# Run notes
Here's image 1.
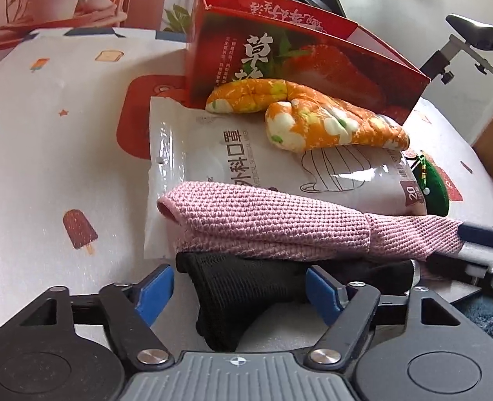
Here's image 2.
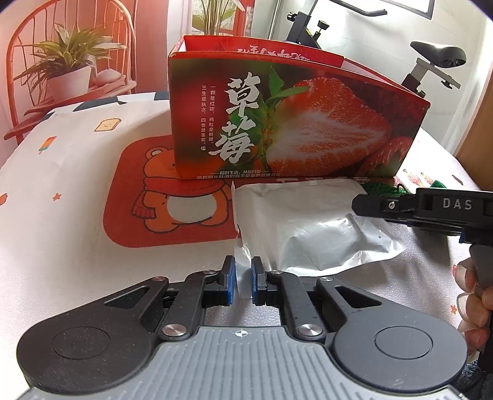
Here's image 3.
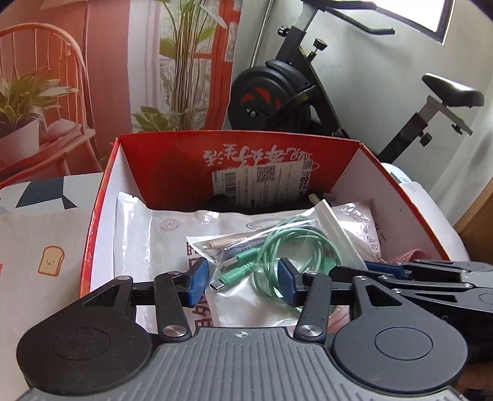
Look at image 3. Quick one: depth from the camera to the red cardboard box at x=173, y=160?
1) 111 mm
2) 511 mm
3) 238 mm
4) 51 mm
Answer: 3) 238 mm
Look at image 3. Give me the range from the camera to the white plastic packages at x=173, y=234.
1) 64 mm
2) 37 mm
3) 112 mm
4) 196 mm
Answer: 4) 196 mm
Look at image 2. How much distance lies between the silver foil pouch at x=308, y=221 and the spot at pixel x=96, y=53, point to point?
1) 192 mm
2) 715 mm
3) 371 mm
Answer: 2) 715 mm
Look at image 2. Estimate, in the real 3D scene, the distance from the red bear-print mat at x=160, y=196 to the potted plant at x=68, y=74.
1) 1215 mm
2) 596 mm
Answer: 2) 596 mm
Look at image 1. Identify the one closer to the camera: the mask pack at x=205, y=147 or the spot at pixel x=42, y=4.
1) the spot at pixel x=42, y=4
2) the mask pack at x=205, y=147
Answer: 2) the mask pack at x=205, y=147
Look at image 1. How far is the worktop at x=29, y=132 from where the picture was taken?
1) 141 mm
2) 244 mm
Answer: 2) 244 mm
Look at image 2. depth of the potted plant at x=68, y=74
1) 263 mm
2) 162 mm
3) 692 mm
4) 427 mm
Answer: 4) 427 mm
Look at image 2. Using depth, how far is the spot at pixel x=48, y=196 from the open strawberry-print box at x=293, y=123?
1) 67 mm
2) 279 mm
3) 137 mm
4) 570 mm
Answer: 2) 279 mm
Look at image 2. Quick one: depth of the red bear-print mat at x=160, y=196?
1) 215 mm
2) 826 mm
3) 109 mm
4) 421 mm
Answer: 1) 215 mm
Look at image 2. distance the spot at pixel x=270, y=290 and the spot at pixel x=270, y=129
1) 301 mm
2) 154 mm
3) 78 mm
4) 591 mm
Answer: 2) 154 mm
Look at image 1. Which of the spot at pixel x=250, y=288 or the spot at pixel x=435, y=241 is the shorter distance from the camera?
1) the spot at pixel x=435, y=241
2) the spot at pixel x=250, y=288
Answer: 2) the spot at pixel x=250, y=288
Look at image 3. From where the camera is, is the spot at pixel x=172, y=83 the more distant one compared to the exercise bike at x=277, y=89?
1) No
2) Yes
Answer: 1) No
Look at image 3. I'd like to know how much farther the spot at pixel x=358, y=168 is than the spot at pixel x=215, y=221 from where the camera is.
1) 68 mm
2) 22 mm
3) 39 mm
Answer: 1) 68 mm
